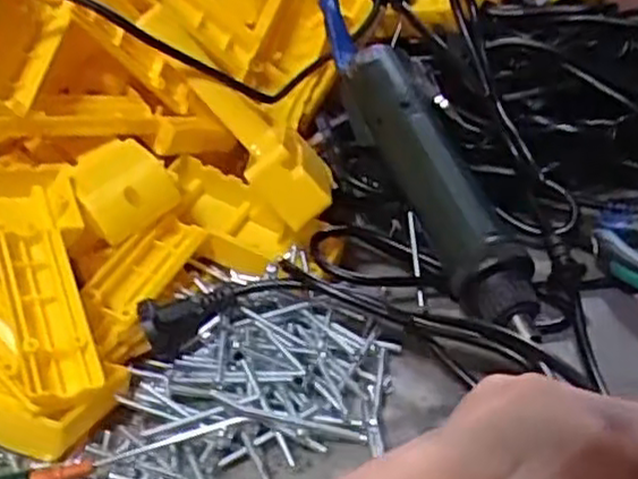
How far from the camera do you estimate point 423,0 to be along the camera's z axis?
1.950 ft

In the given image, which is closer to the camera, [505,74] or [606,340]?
[606,340]

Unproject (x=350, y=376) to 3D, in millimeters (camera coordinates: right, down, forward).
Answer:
(15, 67, 384)

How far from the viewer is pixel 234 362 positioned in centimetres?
38.6

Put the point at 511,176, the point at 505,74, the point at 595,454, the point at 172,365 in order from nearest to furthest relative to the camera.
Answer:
the point at 595,454
the point at 172,365
the point at 511,176
the point at 505,74

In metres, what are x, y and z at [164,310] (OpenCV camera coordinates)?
(-0.075, 0.035, 0.386)

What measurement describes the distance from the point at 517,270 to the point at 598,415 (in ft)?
0.770

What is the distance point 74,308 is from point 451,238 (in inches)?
7.89

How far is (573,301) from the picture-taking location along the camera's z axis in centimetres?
42.1

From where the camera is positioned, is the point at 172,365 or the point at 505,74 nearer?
the point at 172,365

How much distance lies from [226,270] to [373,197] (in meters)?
0.099

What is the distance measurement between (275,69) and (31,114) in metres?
0.188

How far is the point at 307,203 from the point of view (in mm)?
426

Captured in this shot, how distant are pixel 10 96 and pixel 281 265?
0.172 m

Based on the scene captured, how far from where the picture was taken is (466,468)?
163 mm

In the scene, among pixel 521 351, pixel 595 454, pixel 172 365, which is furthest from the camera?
pixel 172 365

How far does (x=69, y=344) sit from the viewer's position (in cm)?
36.4

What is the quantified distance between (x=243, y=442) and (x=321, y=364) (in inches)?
2.28

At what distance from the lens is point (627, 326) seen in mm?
408

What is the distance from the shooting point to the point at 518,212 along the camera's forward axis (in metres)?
0.502

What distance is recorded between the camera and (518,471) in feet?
0.521

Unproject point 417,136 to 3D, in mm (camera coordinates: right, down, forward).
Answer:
(57, -60, 464)

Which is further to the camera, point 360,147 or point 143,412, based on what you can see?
point 360,147
